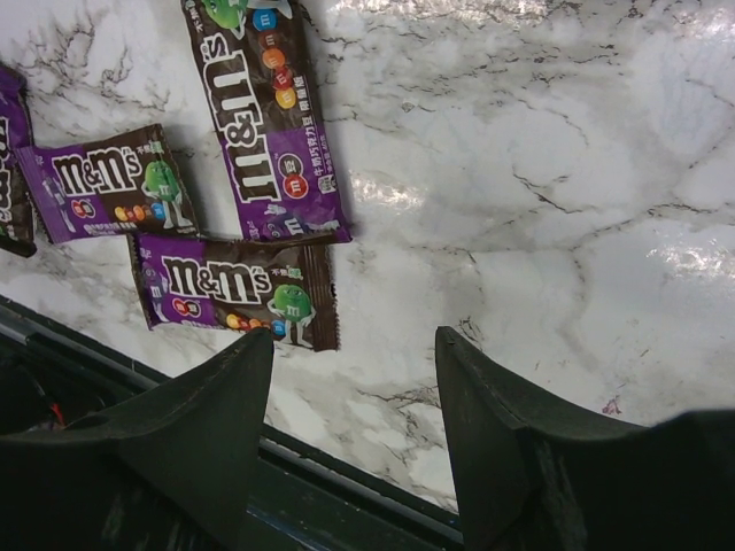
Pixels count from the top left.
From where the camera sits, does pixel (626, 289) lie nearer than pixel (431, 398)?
yes
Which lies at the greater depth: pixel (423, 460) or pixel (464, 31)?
pixel (423, 460)
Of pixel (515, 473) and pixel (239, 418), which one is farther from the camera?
pixel (239, 418)
